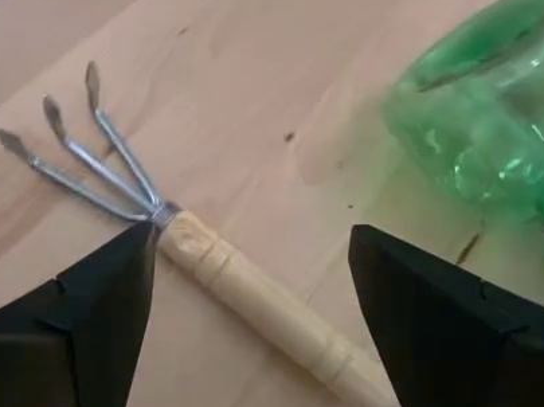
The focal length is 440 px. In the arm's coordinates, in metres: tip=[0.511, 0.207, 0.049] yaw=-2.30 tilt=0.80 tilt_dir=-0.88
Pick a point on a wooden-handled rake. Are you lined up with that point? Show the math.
Wooden-handled rake: pixel (233, 282)
Spot straight below the gripper: (229, 278)
Error right in the picture: about 0.001 m
Error up in the picture: about -0.001 m
Picture right, in the arm's axes = (cos(yaw), sin(yaw)) = (cos(-2.30), sin(-2.30)) = (-0.666, -0.746)
Picture up, in the arm's axes = (-sin(yaw), cos(yaw)) = (0.746, -0.666)
Move = error right * picture right + error up * picture up = 0.001 * (-0.666, -0.746) + (-0.001) * (0.746, -0.666) = (-0.001, 0.000) m
New position = tip + move = (0.511, 0.207) + (-0.001, 0.000) = (0.510, 0.207) m
Length of the move = sqrt((-0.001)^2 + 0.000^2) = 0.001 m
Lined up (within 0.02 m)? 0.001 < 0.02, so yes
